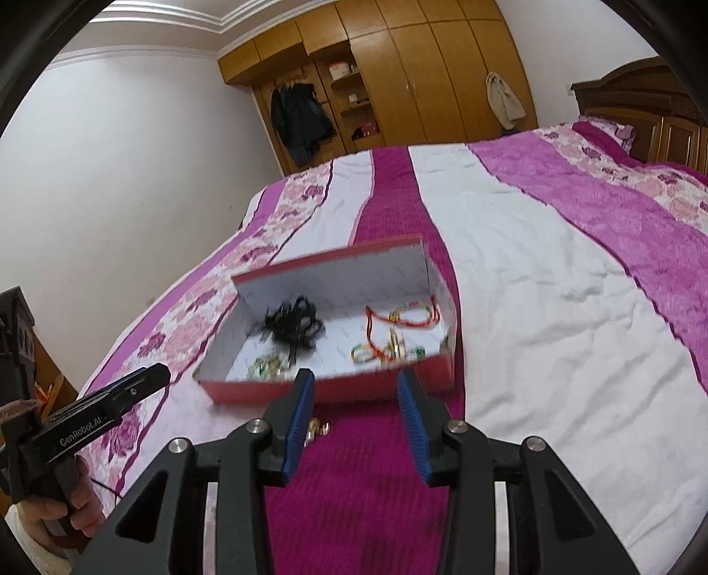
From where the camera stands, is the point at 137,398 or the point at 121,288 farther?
the point at 121,288

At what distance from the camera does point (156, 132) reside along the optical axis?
4.397 feet

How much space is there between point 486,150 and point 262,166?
8.443 ft

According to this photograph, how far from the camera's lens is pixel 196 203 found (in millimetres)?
1830

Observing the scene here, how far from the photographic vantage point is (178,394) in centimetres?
31.0

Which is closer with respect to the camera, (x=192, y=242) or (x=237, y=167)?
(x=192, y=242)

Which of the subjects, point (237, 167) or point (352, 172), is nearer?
point (352, 172)

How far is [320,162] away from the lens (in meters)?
2.905

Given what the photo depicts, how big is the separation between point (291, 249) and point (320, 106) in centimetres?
283.1

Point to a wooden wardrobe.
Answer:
(421, 75)

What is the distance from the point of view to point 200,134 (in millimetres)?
1788

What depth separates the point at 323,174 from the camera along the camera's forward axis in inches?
46.84

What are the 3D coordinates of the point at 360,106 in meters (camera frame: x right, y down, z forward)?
(0.066, -2.085, 2.253)

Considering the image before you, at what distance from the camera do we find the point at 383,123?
2111 mm

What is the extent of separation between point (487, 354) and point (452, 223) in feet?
1.153

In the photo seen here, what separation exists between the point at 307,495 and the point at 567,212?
2.091ft

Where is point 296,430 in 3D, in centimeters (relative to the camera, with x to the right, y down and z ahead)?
(-1.9, 4.0, 8.1)

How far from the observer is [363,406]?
0.231 metres
